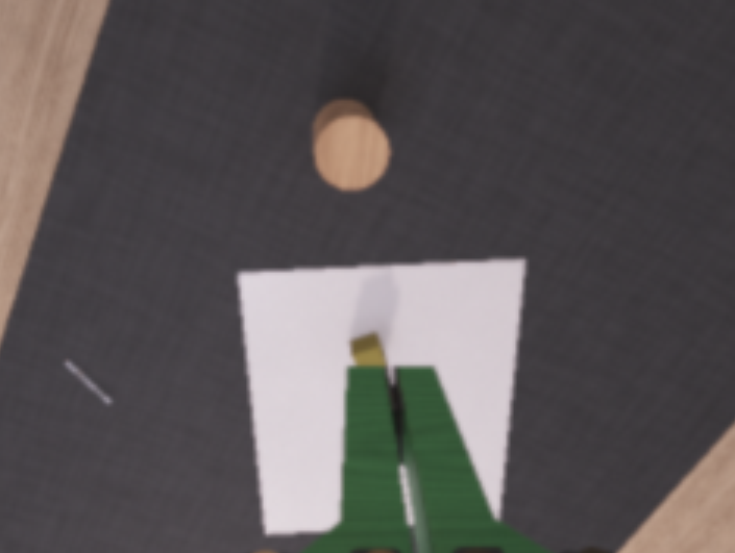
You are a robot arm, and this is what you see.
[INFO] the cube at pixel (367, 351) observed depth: 48 cm
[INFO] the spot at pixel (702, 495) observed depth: 156 cm
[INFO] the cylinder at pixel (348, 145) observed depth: 36 cm
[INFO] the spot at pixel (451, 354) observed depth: 52 cm
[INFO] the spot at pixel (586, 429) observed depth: 57 cm
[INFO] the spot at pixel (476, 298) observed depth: 50 cm
